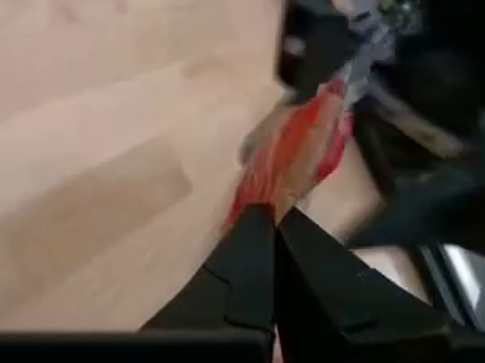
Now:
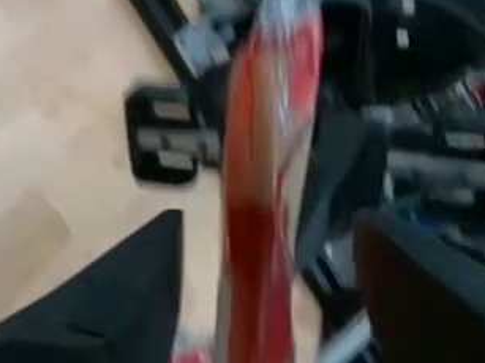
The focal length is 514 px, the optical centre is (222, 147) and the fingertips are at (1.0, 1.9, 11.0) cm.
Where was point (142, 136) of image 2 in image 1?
[290, 44]
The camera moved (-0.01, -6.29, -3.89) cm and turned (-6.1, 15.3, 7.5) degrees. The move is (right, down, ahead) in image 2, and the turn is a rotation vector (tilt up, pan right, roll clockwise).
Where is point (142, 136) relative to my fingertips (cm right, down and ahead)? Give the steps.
Same point in image 1: (290, 44)
Lens distortion: small
With the camera's turn undone = (290, 44) rotated by (6.1, -15.3, -7.5) degrees = (134, -14)
Shift in y = -14 - 136 = -150 px
Pixels from centre = -14 - 147 = -161 px
Depth = (focal length × move down - pixels from centre × move ahead) / shift = (514 × (-6.29) - (-161) × (-3.89)) / (-150) = (-3233.06 - 626.29) / (-150) = -3859.35 / (-150) = 25.7 cm
Right of the camera = (x - centre x) × depth / focal length = (142 - 222) × 25.7 / 514 = -4.0 cm
Down from the camera = (y - centre y) × depth / focal length = (136 - 147) × 25.7 / 514 = -0.5 cm
From the fingertips = (right, down, depth) - fingertips = (-4.0, -0.5, 25.7) - (1.0, 1.9, 11.0) = (-5.0, -2.4, 14.7) cm
Between the fingers? no
